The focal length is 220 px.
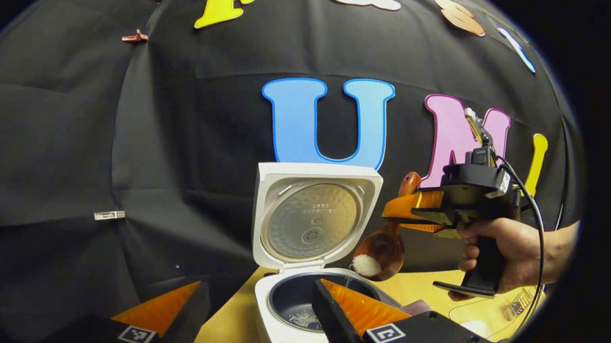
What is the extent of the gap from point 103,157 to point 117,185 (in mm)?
108

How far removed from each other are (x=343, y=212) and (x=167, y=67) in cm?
71.8

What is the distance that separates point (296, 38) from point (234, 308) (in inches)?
32.66

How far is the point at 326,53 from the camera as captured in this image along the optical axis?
49.4cm

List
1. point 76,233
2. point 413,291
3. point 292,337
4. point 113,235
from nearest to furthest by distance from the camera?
point 292,337
point 76,233
point 113,235
point 413,291

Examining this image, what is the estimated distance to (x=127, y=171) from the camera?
490 millimetres

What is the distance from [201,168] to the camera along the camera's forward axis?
592 millimetres

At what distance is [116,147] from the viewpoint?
463mm

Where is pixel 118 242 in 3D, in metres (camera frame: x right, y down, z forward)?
(-0.551, 0.241, 0.435)

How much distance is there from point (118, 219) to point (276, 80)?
0.65 m

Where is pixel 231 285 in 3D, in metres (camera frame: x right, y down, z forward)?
(-0.256, 0.483, 0.667)

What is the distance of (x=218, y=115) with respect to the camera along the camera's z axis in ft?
1.81

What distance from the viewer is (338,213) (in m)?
0.41

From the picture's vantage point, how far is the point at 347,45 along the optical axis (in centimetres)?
48.3

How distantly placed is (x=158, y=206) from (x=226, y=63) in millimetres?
544

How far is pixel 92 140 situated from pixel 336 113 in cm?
67.5

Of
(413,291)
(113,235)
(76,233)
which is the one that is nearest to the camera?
(76,233)

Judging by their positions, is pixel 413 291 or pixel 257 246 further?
pixel 413 291

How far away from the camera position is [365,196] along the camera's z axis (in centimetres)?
40.8

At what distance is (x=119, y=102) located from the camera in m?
0.46

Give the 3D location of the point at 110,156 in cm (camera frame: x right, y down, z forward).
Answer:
(-56.3, -6.7, 44.5)

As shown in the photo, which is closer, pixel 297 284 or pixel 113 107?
pixel 297 284

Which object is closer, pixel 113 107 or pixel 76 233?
pixel 76 233
